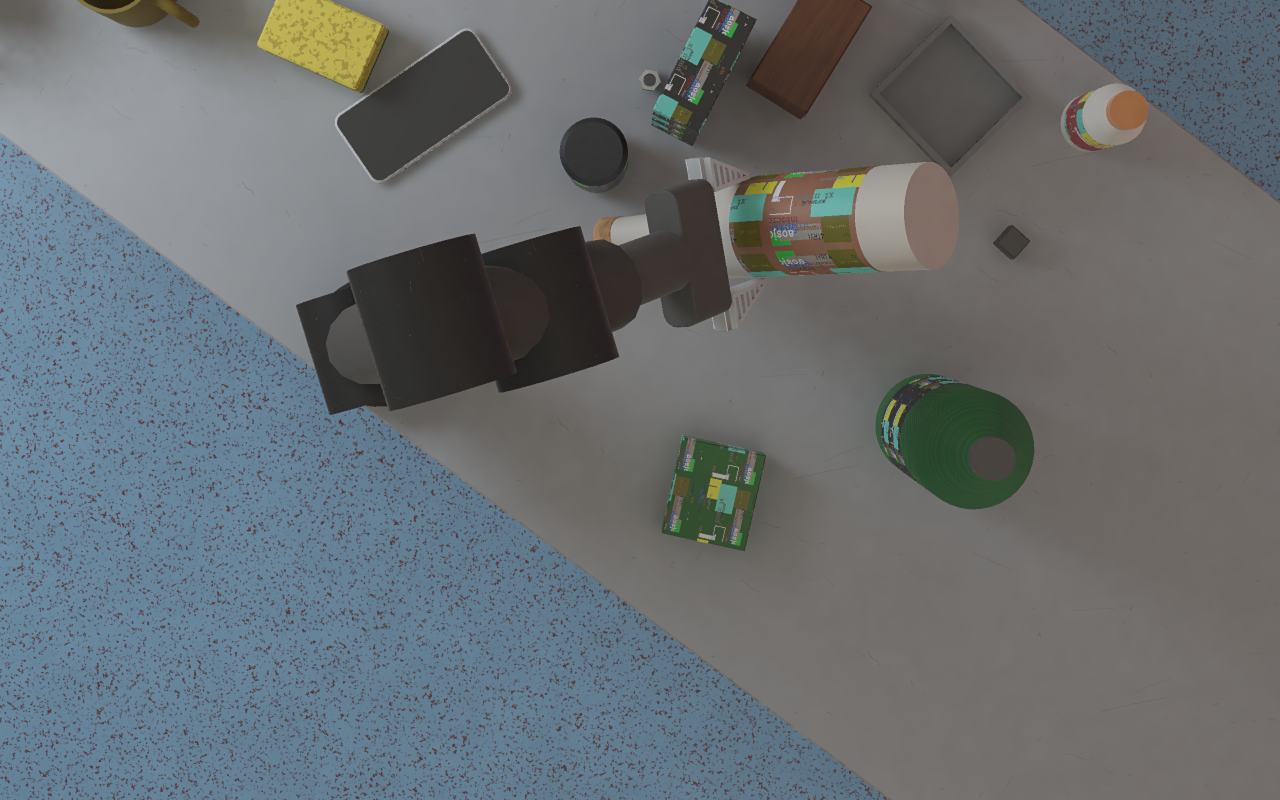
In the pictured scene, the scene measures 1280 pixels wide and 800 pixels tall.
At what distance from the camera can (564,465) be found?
5.531 feet

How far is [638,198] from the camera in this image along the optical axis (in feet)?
5.485

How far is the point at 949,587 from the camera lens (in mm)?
1694

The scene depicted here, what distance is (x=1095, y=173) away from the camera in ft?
5.486

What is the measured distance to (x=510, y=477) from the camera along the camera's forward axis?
1.686 metres

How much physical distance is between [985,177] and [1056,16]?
2.377 feet

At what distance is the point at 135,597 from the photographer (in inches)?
92.82

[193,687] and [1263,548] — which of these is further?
[193,687]

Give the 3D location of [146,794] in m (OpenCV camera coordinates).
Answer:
(-0.589, 0.471, 2.373)

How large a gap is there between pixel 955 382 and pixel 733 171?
0.249 metres

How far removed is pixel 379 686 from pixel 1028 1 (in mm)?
1111

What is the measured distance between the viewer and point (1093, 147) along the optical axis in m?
1.626

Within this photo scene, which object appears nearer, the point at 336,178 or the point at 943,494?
the point at 943,494

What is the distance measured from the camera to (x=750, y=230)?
4.779ft

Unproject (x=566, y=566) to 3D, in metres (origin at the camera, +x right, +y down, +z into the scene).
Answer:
(-0.087, 0.198, 2.358)

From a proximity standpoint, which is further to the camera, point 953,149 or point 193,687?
point 193,687

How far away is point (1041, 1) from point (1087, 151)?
0.706 metres
